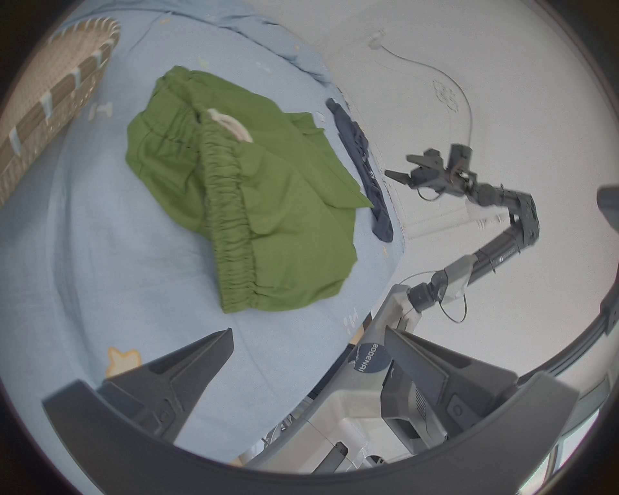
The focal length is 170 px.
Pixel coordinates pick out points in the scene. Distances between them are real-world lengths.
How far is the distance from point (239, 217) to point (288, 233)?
0.047 metres

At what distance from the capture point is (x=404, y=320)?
0.421 meters

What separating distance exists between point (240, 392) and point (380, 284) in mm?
416

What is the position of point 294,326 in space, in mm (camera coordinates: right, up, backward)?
(-19, -97, -195)

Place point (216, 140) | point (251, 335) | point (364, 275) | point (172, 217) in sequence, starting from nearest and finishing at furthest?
point (216, 140), point (172, 217), point (251, 335), point (364, 275)

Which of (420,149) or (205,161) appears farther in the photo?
(420,149)

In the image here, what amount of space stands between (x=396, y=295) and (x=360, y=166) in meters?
0.462

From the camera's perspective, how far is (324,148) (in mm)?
369

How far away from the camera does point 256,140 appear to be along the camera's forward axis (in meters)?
0.154

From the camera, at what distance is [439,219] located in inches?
29.38

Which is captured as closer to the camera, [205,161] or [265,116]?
[205,161]

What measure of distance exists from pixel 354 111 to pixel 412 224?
79.9 centimetres

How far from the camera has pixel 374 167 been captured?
781 millimetres

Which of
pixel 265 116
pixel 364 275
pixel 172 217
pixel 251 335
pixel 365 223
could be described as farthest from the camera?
pixel 365 223

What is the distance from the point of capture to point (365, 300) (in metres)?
0.345

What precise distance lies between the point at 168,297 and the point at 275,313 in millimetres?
111

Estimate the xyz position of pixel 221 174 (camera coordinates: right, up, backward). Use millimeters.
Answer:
(-61, 51, -103)

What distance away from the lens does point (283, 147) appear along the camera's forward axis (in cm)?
18.5

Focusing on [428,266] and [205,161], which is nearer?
[205,161]

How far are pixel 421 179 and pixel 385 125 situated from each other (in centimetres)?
78.8

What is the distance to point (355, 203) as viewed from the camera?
1.272ft

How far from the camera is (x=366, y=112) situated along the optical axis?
0.828m

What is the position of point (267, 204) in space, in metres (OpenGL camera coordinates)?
(-0.035, 0.037, -0.136)
